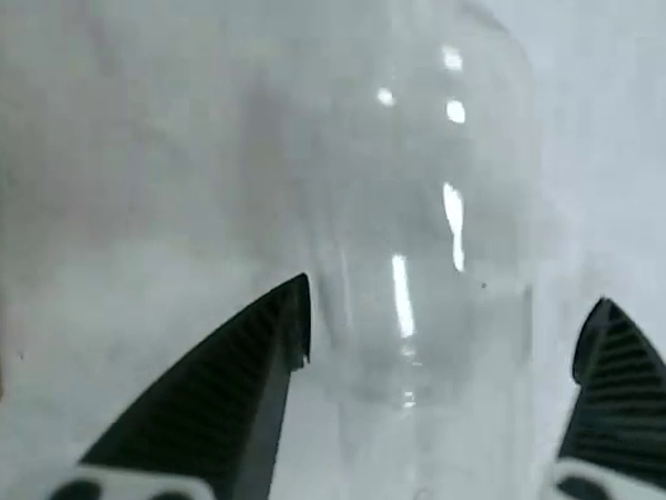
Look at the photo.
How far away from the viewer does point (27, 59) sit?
I'd estimate 11.9 cm.

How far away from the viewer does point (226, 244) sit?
I'd estimate 13.2 cm.

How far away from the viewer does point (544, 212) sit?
I'd estimate 13.4 cm.

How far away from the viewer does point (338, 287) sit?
I'd estimate 14.0 cm.

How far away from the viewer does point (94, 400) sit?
I'd estimate 14.6 cm.

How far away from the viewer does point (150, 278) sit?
I'd estimate 13.5 cm.

